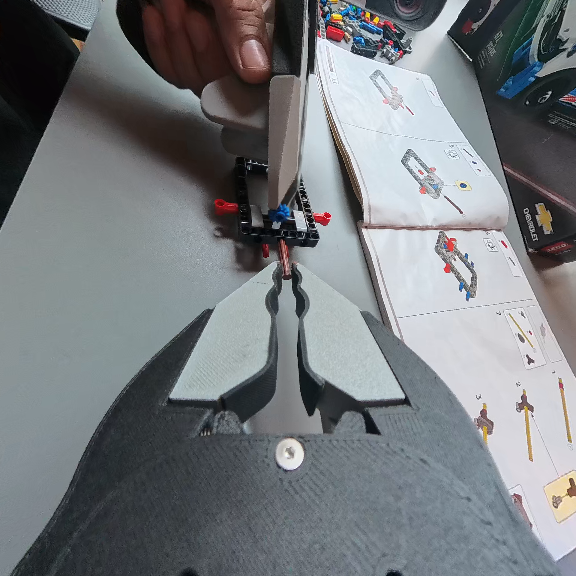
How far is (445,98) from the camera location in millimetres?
347

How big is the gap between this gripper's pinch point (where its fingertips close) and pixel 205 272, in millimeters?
59

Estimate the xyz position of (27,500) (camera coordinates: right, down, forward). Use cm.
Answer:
(-11.7, 9.6, 10.9)

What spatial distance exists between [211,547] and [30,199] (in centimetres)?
20.9

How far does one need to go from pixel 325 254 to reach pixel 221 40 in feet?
0.49

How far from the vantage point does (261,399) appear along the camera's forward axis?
0.07 meters

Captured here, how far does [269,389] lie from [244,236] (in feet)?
0.34

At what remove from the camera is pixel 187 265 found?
0.17 metres

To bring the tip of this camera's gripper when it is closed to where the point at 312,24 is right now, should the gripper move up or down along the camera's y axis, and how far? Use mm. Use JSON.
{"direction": "up", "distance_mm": 142}

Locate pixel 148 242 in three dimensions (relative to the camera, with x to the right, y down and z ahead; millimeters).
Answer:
(-94, -31, 162)

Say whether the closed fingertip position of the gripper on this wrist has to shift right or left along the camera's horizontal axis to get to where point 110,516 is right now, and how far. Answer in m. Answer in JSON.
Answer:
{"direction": "left", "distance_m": 0.030}

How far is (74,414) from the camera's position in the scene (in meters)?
0.12

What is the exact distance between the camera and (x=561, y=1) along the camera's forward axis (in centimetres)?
30.3

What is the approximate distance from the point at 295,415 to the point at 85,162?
222 mm

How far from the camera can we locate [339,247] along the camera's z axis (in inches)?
8.18

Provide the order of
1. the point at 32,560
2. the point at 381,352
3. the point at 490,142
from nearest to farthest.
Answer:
the point at 32,560 → the point at 381,352 → the point at 490,142

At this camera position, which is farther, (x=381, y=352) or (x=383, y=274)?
(x=383, y=274)

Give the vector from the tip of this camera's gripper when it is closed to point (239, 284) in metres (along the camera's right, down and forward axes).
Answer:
(-0.034, 0.012, 0.018)

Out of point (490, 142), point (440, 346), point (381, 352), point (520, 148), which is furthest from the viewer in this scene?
point (490, 142)

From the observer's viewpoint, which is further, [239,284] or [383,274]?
[383,274]

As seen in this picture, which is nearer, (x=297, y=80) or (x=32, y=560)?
(x=32, y=560)

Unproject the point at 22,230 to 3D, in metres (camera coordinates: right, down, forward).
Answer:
(-0.157, -0.034, 0.143)

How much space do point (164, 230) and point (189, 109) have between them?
121 millimetres

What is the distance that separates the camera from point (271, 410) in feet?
0.49

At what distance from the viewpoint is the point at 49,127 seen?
16.8 cm

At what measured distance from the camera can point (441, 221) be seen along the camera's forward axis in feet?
0.79

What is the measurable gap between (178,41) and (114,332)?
178mm
